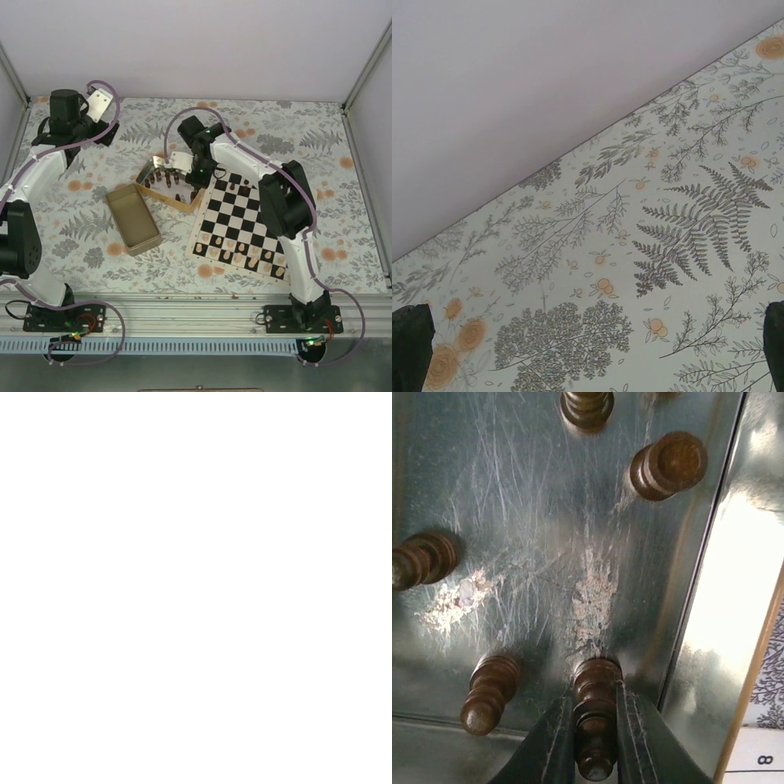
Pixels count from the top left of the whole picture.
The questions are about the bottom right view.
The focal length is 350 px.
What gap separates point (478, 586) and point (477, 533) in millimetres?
18

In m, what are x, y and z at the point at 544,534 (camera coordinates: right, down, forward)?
(-0.014, -0.018, 0.116)

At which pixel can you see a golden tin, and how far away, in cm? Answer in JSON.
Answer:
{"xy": [523, 514], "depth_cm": 11.4}

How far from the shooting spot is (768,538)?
10.8 centimetres

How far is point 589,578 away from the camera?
0.119m

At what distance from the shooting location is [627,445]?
0.353 feet

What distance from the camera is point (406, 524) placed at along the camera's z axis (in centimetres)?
11.5

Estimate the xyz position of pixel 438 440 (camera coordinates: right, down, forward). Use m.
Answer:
(-0.046, -0.046, 0.108)

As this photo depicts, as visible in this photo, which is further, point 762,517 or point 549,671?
point 549,671

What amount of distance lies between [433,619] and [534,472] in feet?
0.202

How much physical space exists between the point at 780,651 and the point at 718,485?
73 millimetres

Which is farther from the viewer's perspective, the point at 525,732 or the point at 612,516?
the point at 525,732

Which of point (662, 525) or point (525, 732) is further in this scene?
point (525, 732)

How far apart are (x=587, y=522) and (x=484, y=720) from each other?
7.0 centimetres

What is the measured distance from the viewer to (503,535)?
11.6cm

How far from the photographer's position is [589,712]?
80mm

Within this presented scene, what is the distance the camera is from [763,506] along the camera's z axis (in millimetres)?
107

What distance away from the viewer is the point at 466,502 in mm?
113
